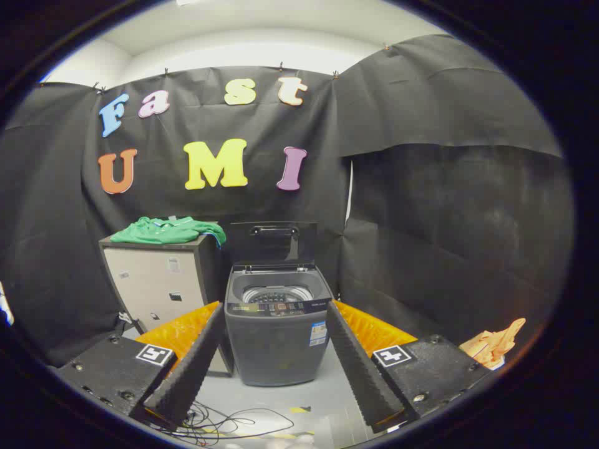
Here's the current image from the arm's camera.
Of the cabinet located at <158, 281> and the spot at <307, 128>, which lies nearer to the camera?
The cabinet located at <158, 281> is closest.

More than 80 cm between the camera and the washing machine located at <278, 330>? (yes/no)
no

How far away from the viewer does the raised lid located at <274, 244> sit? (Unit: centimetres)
About 91.5 cm from the camera.

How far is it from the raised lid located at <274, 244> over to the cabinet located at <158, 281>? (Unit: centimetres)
About 54.0 cm apart.

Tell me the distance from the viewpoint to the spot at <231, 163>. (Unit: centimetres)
108.1 cm.

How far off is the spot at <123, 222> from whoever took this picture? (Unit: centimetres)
Maybe 94.3 cm.

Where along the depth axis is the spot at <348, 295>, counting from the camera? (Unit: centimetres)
Maybe 117.0 cm.

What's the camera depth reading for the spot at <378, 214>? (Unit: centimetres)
Roughly 96.0 cm from the viewpoint.

